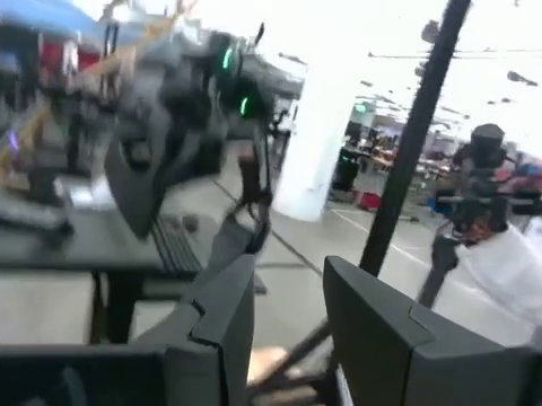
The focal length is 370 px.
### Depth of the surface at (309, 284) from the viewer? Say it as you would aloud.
three hundred ten centimetres

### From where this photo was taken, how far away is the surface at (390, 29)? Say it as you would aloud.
four hundred sixty-nine centimetres

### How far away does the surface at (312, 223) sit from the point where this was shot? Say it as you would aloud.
four hundred sixty-seven centimetres

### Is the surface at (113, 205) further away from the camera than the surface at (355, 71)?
no

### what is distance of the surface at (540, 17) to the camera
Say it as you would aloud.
four hundred thirty-seven centimetres

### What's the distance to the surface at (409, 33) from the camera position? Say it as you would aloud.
four hundred seventy-one centimetres

